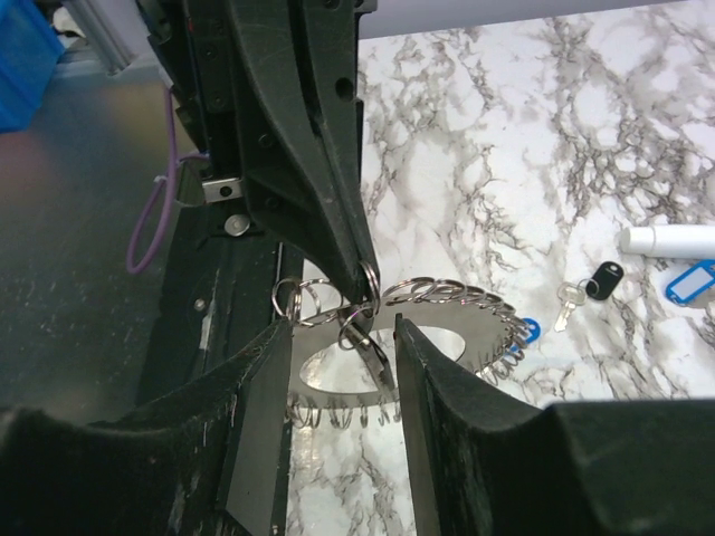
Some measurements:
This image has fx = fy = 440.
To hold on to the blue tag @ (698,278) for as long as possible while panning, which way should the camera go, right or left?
right

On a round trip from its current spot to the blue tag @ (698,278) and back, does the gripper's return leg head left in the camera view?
yes

